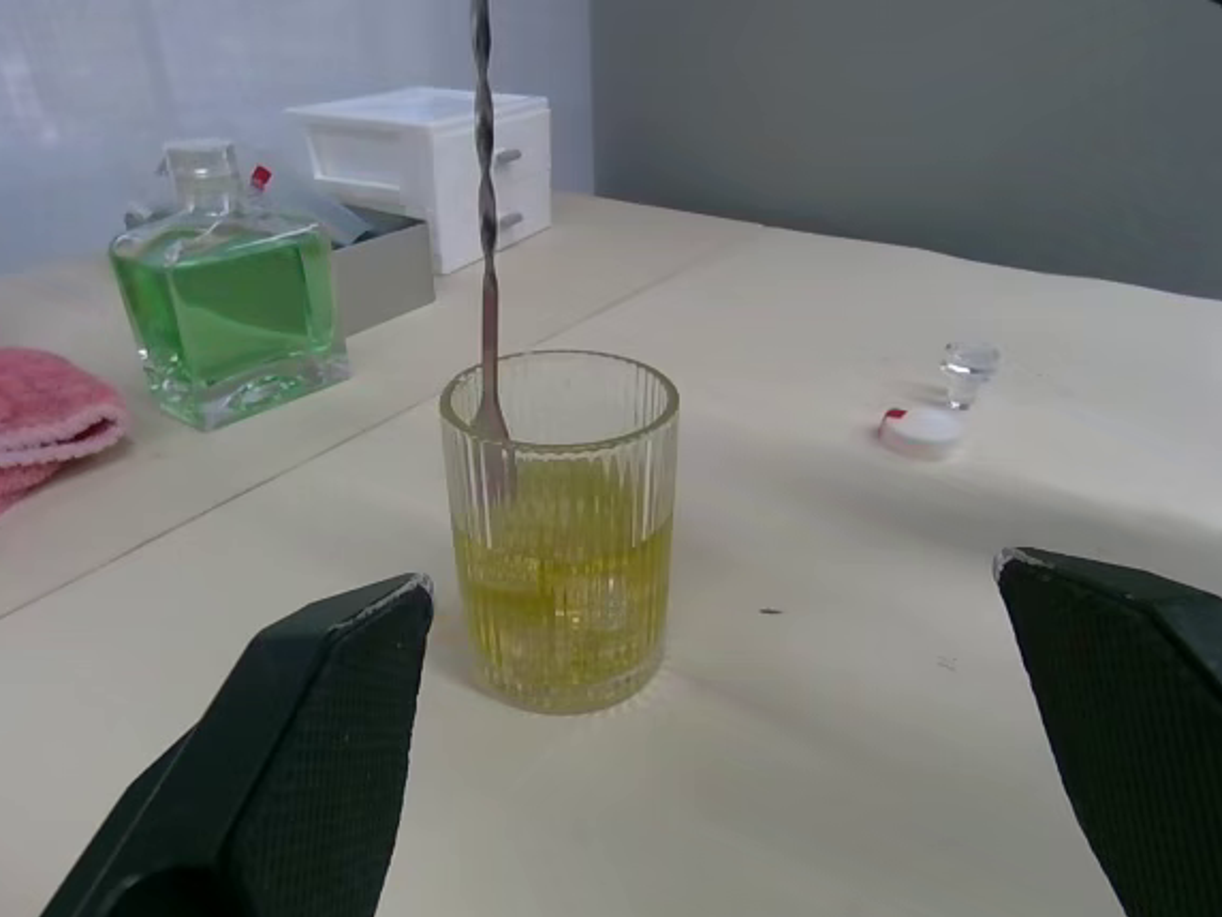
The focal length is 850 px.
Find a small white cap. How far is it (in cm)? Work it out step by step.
Position in the image: (926, 432)
Edge pixels: (879, 432), (962, 432)
Apparent size = 962 - 879 = 83 px
True size ≈ 4.1 cm
Depth = focal length × true size / apparent size = 850 × 4.1 / 83 = 42.0 cm
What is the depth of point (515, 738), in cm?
25.2
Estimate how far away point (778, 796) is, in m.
0.236
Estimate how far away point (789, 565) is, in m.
0.330
